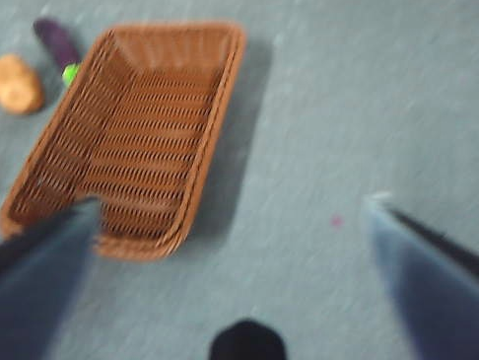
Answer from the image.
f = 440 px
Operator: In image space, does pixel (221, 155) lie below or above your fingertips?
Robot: above
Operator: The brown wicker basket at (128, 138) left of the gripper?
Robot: yep
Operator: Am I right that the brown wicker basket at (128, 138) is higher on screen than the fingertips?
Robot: yep
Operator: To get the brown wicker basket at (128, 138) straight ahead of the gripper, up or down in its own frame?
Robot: down
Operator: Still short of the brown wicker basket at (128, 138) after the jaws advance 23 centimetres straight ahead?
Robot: yep
